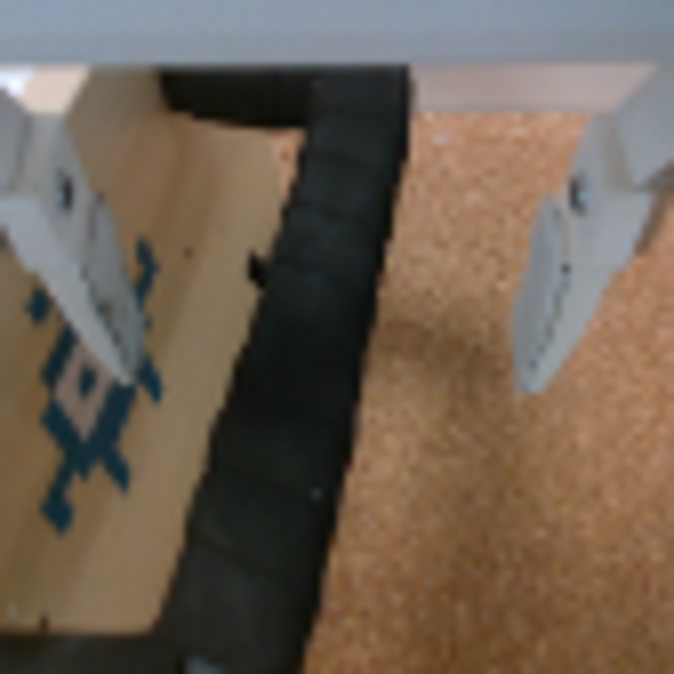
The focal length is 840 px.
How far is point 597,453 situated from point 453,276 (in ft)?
0.345

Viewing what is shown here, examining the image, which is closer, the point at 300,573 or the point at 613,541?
the point at 300,573

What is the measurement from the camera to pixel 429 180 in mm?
426

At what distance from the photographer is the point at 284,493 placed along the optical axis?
0.547ft

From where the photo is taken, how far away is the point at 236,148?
31.5 cm

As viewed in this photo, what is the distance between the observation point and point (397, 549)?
0.316 metres

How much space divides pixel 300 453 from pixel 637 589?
0.598ft

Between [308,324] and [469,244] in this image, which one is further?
[469,244]

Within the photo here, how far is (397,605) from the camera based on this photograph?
1.001ft

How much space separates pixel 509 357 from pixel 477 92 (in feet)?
0.575

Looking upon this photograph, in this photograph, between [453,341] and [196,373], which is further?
[453,341]

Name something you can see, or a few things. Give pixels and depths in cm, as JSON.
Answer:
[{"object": "handle", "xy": [316, 405], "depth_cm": 17.9}]

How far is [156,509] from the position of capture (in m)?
0.272

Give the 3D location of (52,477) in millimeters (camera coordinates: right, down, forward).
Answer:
(-75, 36, 217)

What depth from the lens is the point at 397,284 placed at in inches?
15.32

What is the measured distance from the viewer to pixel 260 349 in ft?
0.613

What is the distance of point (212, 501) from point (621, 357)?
0.779 ft

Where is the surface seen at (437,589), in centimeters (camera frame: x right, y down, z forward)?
(3.3, 9.2, 30.7)
